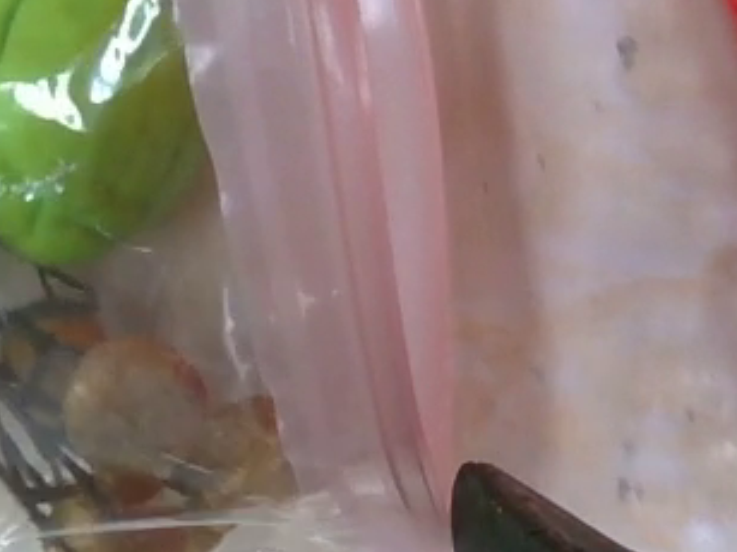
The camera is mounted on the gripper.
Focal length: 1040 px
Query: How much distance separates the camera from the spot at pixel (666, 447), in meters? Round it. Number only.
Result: 0.20
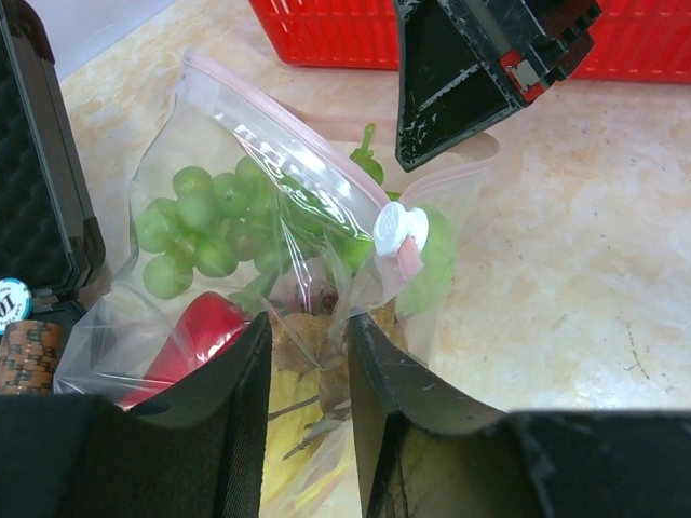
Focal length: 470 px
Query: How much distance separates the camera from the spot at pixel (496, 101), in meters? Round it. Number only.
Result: 0.20
